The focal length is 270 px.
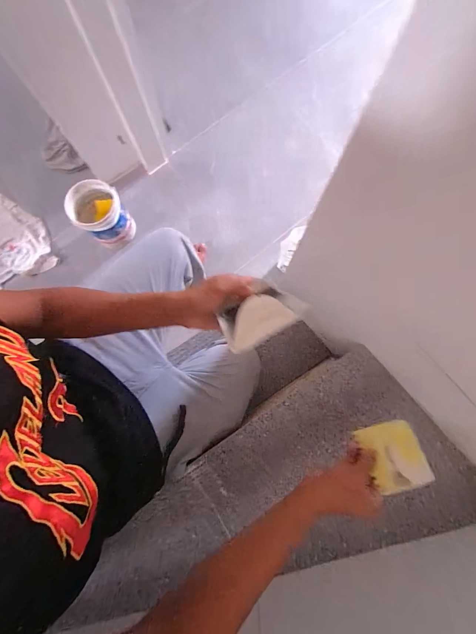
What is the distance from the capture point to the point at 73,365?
0.46m

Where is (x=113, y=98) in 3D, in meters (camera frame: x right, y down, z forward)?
(-0.440, -0.770, 0.962)

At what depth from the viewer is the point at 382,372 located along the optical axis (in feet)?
1.77

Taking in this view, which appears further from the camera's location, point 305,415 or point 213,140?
point 213,140

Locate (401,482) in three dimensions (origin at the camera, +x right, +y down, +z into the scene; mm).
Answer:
(221, 224, 369)

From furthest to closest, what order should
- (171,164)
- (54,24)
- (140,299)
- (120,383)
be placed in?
(171,164) > (54,24) > (120,383) > (140,299)

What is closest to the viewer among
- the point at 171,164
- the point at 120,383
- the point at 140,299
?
the point at 140,299

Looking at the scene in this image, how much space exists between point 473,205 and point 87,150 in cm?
132.6

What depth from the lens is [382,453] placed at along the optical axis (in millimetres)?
397

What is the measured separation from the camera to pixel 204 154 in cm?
120.2

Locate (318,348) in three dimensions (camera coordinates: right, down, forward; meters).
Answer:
(0.222, 0.088, 0.751)

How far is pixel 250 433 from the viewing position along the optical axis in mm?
526

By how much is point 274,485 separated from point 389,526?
215 mm

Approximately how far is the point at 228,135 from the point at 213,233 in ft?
1.44

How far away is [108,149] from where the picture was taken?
1.12 meters

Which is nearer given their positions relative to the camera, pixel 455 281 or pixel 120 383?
pixel 455 281

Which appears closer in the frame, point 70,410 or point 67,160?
point 70,410

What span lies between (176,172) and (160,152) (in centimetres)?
9.9

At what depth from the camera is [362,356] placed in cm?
54.4

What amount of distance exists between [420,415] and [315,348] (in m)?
0.28

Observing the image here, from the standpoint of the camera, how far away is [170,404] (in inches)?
20.31

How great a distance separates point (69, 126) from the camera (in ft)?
3.47

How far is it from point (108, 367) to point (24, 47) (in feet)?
3.57
